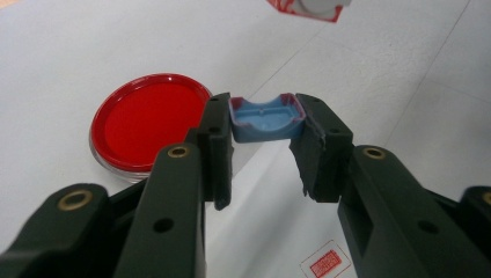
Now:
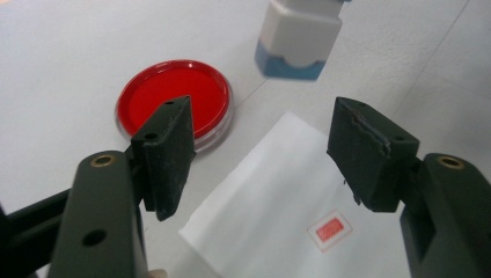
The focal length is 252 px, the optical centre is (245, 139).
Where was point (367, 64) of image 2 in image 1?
[364, 71]
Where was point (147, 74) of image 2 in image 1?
[124, 92]
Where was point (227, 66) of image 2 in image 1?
[213, 78]
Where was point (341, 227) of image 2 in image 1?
[338, 261]
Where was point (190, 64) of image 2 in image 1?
[170, 78]
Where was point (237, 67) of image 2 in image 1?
[224, 79]
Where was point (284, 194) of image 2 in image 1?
[274, 223]
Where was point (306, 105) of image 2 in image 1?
hidden
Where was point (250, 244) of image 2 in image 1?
out of view
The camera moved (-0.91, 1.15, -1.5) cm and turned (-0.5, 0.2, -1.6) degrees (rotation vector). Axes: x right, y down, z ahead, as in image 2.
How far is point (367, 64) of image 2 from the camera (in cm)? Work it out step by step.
Match in image 1: (364, 71)
Lens distortion: small
Corrected for the turn = (364, 71) rotated by (0.5, -0.2, 1.6) degrees = (365, 72)
Parallax in y = 72 − 64 = 8 px, too small to triangulate
Depth ≈ 20.9 cm
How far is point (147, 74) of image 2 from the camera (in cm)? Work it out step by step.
Match in image 1: (124, 92)
Lens distortion: small
Corrected for the turn = (124, 92) rotated by (0.5, -0.2, 1.6) degrees = (124, 86)
Parallax in x = 124 − 147 = -23 px
Pixels from centre = 124 − 245 = -121 px
Depth = (focal length × move right − pixels from centre × move ahead) ÷ parallax = (252 × (-0.91) − (-121) × (-1.5)) ÷ (-23) = (-229.32 − 181.5) ÷ (-23) = -410.82 ÷ (-23) = 17.9 cm
